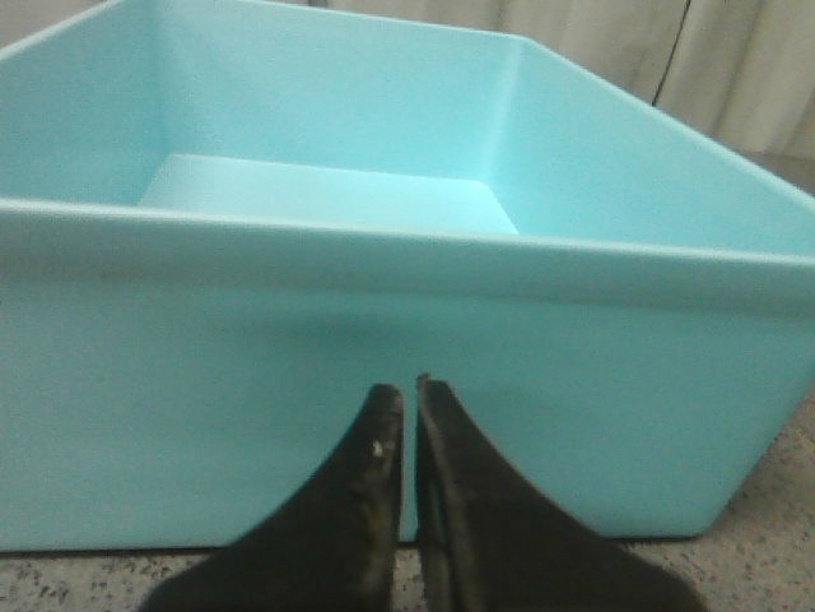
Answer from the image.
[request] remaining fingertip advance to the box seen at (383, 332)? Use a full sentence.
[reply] Measured along the approach axis, the fingertips are short of the box seen at (383, 332) by 3.2 centimeters.
